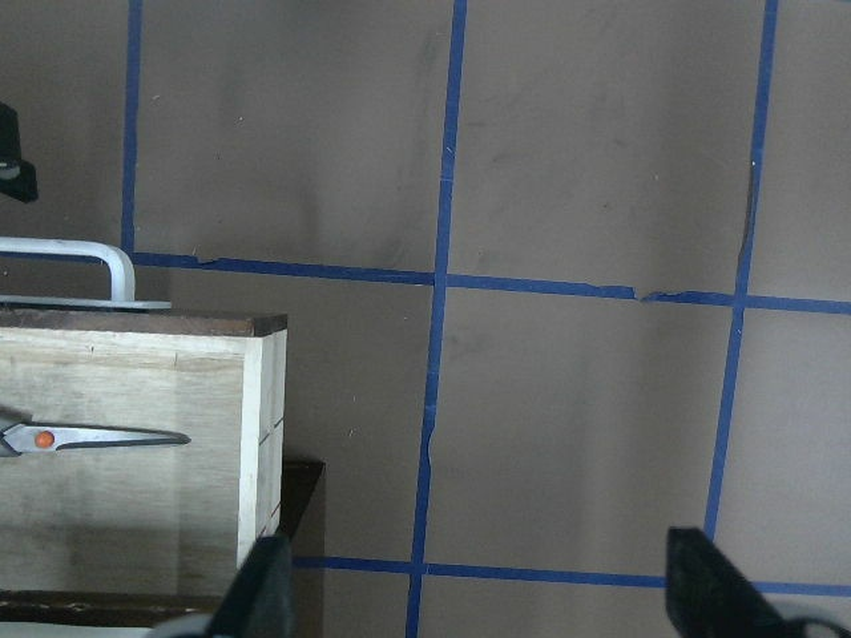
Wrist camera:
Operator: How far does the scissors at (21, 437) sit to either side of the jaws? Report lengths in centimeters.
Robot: 25.2 cm to the left, roughly.
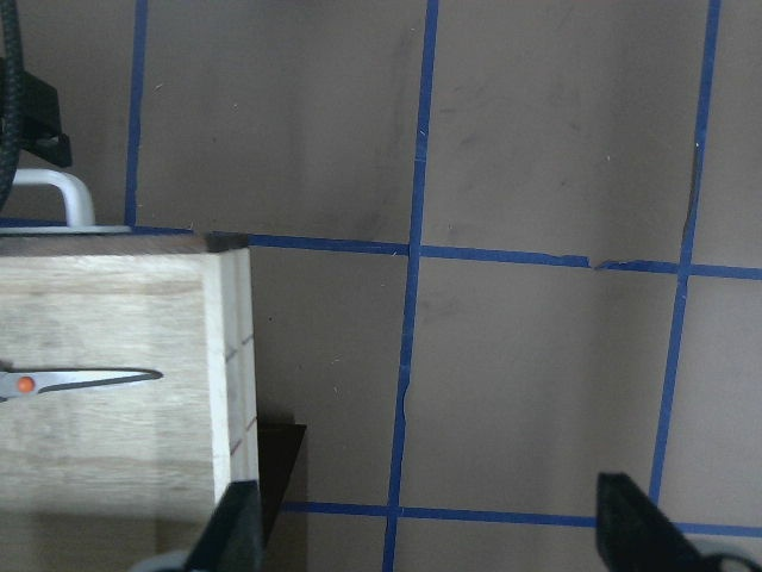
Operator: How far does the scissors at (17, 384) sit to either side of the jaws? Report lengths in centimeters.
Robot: 23.5 cm to the left, roughly.
